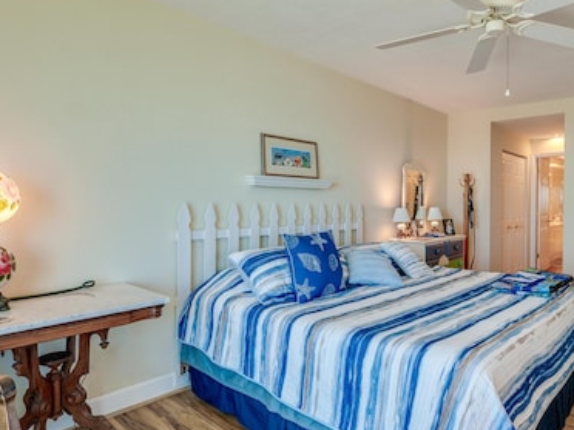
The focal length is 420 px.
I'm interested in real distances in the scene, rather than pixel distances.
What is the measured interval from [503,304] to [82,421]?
225 cm

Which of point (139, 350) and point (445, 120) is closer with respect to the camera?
point (139, 350)

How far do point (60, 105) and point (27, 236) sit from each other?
2.34 feet

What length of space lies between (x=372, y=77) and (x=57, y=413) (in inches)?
134

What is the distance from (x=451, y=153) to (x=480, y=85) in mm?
1494

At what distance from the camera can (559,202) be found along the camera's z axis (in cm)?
731

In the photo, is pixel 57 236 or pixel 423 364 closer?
pixel 423 364

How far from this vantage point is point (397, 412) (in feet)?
5.16

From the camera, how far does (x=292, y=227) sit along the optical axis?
3.46 metres

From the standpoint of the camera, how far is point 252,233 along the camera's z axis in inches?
127

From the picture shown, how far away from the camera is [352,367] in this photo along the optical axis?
1759 millimetres

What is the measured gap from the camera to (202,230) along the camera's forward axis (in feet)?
9.87

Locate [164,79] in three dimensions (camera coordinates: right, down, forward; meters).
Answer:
(-0.75, -0.87, 2.84)

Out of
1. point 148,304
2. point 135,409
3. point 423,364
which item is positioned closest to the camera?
point 423,364

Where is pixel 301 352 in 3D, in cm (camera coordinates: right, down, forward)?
(8, 64, 199)

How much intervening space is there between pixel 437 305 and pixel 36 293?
2115 mm

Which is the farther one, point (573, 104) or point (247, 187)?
point (573, 104)

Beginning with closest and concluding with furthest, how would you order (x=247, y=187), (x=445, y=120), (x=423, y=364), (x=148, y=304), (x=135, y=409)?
(x=423, y=364) < (x=148, y=304) < (x=135, y=409) < (x=247, y=187) < (x=445, y=120)

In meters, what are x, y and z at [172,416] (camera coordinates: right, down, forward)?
(-0.64, 1.18, 2.63)

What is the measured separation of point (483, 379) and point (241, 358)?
1.33m

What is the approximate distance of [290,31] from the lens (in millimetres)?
3022

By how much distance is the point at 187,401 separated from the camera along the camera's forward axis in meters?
2.83

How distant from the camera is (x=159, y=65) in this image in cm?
281
